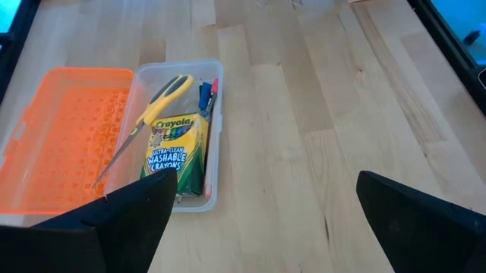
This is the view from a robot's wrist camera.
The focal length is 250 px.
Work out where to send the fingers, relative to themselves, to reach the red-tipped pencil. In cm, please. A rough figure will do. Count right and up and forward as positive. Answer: (-6, 1, 26)
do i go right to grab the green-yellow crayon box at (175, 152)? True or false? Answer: false
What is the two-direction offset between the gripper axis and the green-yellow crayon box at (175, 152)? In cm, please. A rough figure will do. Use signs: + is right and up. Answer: (-9, -6)
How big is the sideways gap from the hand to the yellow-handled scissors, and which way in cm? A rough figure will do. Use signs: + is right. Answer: -13
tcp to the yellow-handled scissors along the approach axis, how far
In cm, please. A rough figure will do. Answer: 24
